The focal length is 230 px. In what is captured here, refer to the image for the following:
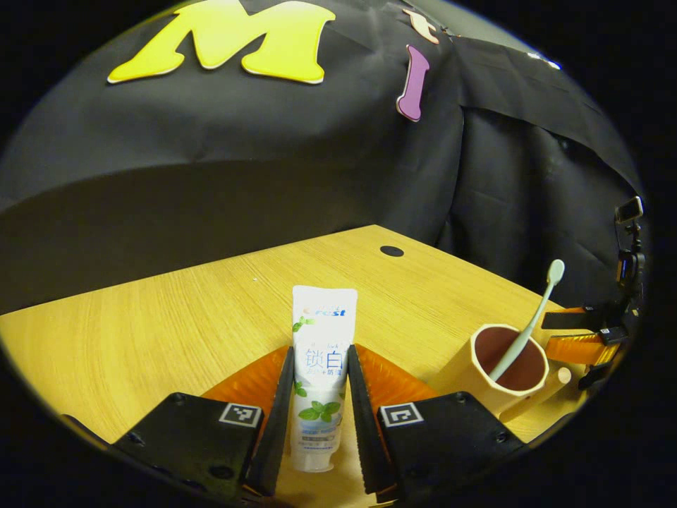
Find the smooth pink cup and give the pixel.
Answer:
[524, 372]

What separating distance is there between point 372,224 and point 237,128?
1.340 ft

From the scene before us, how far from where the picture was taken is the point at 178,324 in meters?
0.197

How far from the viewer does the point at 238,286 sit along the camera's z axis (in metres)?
0.291

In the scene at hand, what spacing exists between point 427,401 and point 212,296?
27.8 cm

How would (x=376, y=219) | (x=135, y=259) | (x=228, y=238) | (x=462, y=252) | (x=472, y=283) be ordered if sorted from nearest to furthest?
(x=135, y=259)
(x=228, y=238)
(x=472, y=283)
(x=376, y=219)
(x=462, y=252)

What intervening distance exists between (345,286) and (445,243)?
66.3 cm

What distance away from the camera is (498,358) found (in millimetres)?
134

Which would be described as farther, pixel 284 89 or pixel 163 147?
pixel 284 89

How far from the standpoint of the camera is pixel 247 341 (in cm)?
20.7

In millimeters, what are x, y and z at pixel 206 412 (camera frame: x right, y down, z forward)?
(-47, 66, 52)

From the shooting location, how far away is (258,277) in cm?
31.8

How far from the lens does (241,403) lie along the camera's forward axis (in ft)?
0.226

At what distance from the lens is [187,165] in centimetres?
22.0

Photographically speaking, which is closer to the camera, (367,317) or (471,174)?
(367,317)

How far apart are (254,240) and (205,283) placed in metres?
0.122

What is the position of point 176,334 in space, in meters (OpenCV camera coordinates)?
(-0.173, 0.099, 0.183)

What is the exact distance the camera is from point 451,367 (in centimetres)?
12.4

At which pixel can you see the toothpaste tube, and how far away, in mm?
(321, 367), 126 mm
